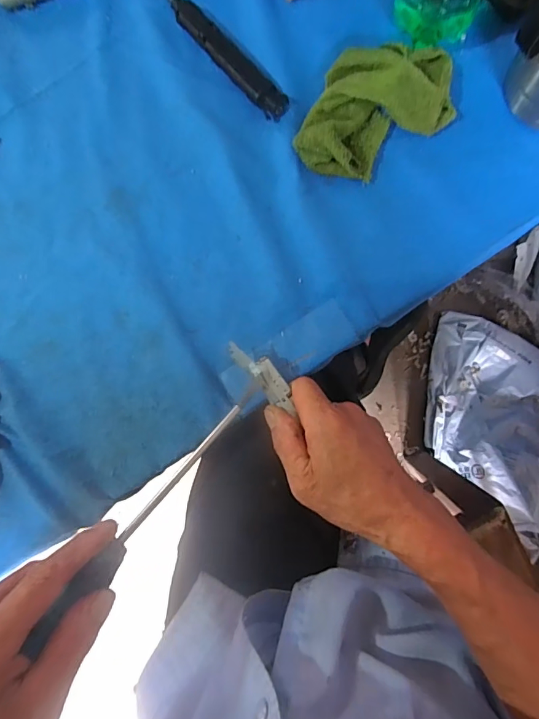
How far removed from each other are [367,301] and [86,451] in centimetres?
26.6

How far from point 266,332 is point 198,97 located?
21.3 centimetres

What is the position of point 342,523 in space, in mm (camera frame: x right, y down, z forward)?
(51, 115, 309)

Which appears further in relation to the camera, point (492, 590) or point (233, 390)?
point (233, 390)

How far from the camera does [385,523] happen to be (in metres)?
0.30

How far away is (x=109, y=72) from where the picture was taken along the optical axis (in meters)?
0.39

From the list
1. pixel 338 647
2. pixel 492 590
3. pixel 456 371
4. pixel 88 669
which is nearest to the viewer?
pixel 492 590

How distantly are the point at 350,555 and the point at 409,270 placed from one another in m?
0.27

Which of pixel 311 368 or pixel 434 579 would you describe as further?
pixel 311 368

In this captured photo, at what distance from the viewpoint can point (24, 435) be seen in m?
0.38

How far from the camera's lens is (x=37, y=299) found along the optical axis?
39.2 cm

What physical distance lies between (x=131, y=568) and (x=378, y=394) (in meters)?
0.80

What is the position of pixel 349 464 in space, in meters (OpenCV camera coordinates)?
(0.056, 0.073, 0.307)

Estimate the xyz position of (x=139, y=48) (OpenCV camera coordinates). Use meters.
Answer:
(-0.114, -0.274, 0.383)

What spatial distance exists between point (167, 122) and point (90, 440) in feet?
0.93

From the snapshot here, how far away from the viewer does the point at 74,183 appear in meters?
0.39

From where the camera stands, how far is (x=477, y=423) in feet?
2.95

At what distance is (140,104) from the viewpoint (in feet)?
1.26

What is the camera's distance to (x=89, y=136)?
1.288ft

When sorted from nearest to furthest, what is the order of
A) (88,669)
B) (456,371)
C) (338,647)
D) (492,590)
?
(492,590)
(338,647)
(456,371)
(88,669)

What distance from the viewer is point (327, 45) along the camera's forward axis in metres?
0.36

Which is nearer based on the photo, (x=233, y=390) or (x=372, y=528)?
(x=372, y=528)

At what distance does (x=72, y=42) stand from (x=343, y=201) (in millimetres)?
290
